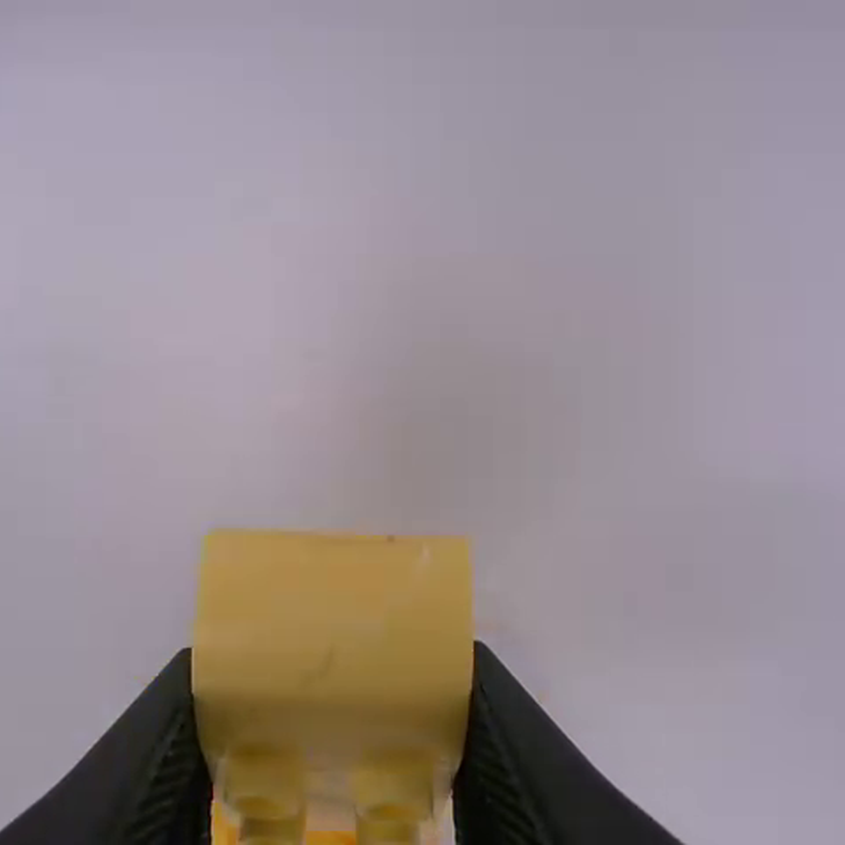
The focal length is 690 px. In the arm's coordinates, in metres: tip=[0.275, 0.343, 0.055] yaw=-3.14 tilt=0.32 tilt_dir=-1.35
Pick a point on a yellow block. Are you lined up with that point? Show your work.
Yellow block: pixel (331, 636)
Spot straight below the gripper: (334, 683)
Offset right in the picture ≈ 0.001 m
Offset up in the picture ≈ 0.014 m
Picture right, in the arm's axes = (cos(yaw), sin(yaw)) = (cos(-3.14), sin(-3.14)) = (-1.000, -0.002)
Picture up, in the arm's axes = (-sin(yaw), cos(yaw)) = (0.002, -1.000)
Move = offset right × picture right + offset up × picture up = 0.001 × (-1.000, -0.002) + 0.014 × (0.002, -1.000) = (-0.001, -0.014) m
New position = tip + move = (0.275, 0.343) + (-0.001, -0.014) = (0.274, 0.329) m
Length of the move = √((-0.001)² + (-0.014)²) = 0.014 m
Lined up (within 0.02 m)? 0.014 < 0.02, so yes
